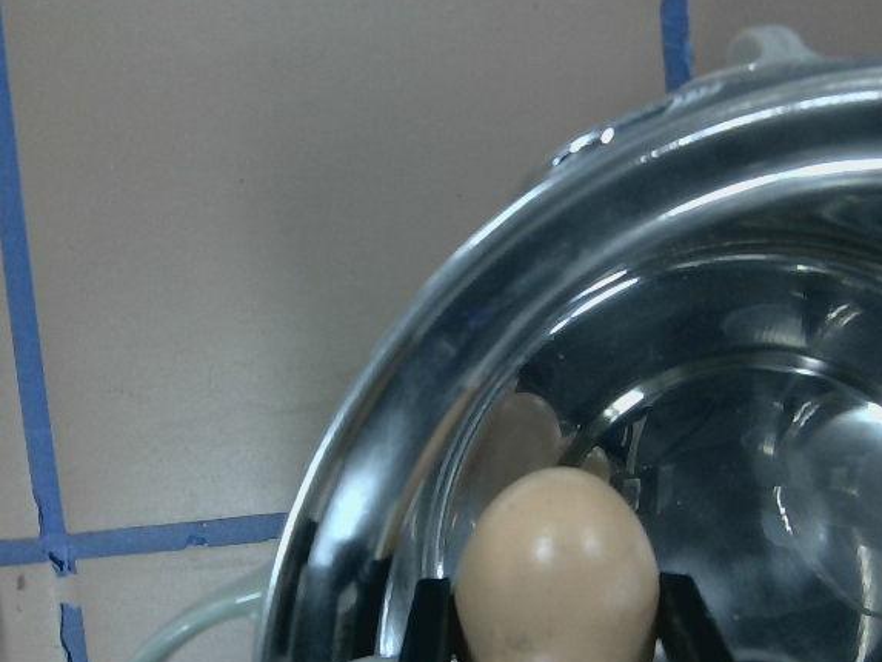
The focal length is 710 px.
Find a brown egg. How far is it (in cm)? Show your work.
Position in the image: (556, 582)
Endpoints: (456, 600), (656, 600)
Size in pixels = 656 - 456 = 200 px
Actual size ≈ 4.0 cm
Depth = focal length * actual size / size in pixels = 710 * 4.0 / 200 = 14.2 cm
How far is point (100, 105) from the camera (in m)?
0.260
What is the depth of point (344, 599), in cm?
14.5
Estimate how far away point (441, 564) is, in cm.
18.7
